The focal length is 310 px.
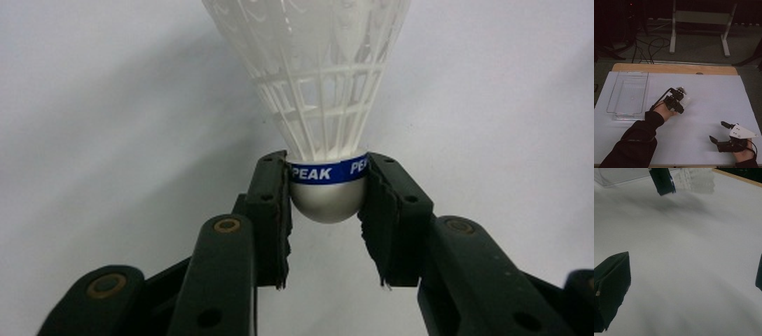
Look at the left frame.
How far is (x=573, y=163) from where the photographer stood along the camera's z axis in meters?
0.166

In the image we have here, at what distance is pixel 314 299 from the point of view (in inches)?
5.72

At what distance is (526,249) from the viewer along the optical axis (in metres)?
0.161

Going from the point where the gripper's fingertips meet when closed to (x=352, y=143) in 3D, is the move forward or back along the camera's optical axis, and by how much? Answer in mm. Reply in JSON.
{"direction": "back", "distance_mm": 34}

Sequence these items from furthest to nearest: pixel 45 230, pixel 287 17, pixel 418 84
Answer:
pixel 418 84 → pixel 45 230 → pixel 287 17

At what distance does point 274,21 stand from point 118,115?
0.106 m

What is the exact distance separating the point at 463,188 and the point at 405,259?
0.102 m

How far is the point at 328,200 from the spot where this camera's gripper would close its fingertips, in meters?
0.029

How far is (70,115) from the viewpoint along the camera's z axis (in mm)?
134

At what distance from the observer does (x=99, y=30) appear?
0.137 meters

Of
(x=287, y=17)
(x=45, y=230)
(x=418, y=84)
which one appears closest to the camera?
(x=287, y=17)

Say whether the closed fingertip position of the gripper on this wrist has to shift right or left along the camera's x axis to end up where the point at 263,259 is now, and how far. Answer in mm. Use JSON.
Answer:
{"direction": "left", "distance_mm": 18}

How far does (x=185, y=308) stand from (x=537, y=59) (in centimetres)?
20.7

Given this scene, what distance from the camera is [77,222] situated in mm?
133

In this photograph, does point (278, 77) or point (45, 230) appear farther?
point (45, 230)

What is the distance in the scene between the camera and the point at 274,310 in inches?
5.62

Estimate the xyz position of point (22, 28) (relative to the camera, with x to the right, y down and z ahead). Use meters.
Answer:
(-0.120, -0.061, 0.132)

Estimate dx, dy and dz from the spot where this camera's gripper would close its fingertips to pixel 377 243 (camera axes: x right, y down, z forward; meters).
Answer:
(0.013, 0.013, -0.030)

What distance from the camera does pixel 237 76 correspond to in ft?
0.474

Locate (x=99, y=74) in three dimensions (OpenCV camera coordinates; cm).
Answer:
(-8.9, -4.2, 13.6)

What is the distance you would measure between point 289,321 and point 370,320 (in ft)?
0.132

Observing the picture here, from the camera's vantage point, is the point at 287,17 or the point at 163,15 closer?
the point at 287,17

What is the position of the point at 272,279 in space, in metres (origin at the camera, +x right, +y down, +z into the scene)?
(-0.006, 0.028, 0.077)

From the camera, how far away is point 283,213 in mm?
82

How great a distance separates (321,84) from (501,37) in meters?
0.151

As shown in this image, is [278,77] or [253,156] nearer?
[278,77]

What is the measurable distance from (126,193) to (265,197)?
9.0 cm
